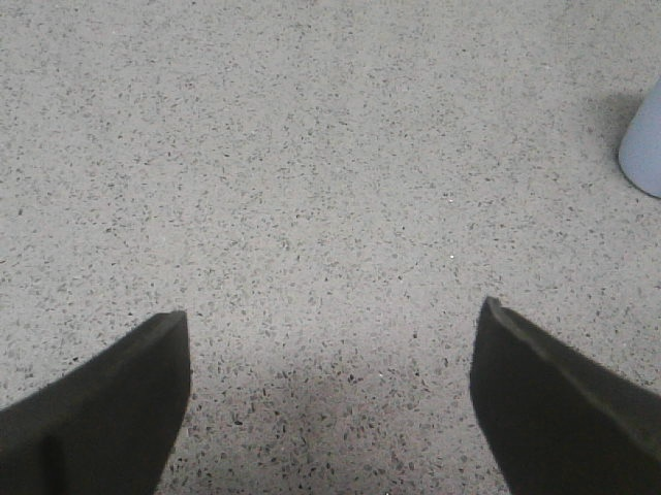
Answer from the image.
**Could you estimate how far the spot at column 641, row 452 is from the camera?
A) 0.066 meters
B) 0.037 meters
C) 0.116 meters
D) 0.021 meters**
A) 0.066 meters

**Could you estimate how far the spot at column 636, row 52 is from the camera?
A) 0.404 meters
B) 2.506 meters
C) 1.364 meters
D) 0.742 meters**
A) 0.404 meters

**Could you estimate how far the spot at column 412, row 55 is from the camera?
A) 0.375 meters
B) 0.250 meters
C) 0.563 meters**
A) 0.375 meters

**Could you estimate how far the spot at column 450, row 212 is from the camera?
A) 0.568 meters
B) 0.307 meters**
B) 0.307 meters

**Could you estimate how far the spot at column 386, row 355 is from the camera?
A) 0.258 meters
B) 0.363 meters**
A) 0.258 meters

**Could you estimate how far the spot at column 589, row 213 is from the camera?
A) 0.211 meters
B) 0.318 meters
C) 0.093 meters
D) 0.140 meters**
B) 0.318 meters

